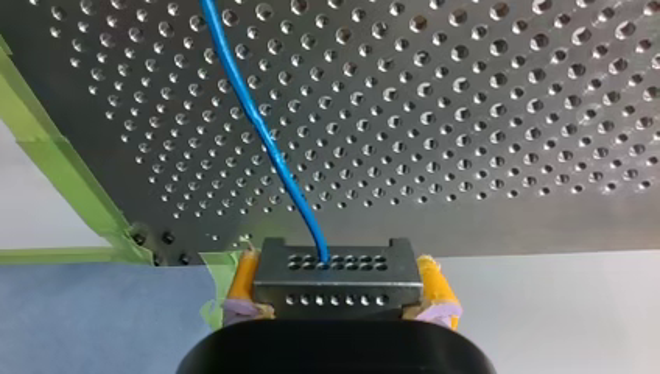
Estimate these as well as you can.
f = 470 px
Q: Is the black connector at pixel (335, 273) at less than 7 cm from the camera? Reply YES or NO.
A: NO
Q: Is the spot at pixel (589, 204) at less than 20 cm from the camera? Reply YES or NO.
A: NO
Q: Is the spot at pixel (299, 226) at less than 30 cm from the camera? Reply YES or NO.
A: NO
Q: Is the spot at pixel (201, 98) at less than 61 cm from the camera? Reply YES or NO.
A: YES
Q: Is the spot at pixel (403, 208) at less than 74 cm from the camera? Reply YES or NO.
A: YES
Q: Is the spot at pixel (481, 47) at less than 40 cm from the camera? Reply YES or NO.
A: YES
